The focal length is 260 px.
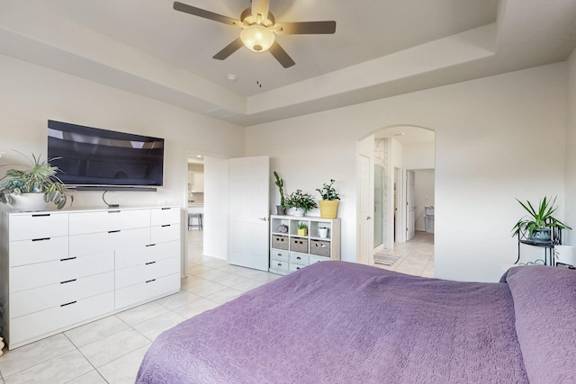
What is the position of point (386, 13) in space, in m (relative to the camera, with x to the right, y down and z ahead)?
(0.88, -1.61, 2.30)

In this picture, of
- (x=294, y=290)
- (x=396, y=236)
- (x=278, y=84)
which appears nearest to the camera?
(x=294, y=290)

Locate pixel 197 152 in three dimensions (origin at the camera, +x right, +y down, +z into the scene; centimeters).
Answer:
(-151, -66, 427)

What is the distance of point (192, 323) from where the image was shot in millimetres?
1264

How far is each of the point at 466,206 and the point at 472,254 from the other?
556mm

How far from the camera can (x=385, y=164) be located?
6.23m

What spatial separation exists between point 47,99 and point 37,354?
2.49 m

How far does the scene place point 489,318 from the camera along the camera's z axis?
1.29 meters

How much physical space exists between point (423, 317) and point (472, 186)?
231 cm

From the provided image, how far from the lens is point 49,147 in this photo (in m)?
2.65

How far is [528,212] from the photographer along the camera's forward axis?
8.85ft

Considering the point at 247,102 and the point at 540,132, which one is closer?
the point at 540,132

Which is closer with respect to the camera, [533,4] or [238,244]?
[533,4]

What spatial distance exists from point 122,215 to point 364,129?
3.34 m

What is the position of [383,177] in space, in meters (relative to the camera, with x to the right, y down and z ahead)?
(2.31, -0.35, 6.19)

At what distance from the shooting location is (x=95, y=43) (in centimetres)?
260

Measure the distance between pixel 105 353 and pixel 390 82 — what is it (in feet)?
12.9

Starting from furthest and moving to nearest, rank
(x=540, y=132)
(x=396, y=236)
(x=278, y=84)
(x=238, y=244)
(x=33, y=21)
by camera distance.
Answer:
1. (x=396, y=236)
2. (x=238, y=244)
3. (x=278, y=84)
4. (x=540, y=132)
5. (x=33, y=21)

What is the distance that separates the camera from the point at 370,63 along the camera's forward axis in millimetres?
3117

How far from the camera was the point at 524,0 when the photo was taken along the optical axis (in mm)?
1743

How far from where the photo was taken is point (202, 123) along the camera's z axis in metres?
4.34

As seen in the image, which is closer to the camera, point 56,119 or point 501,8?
point 501,8

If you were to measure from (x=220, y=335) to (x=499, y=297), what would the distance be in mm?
1591
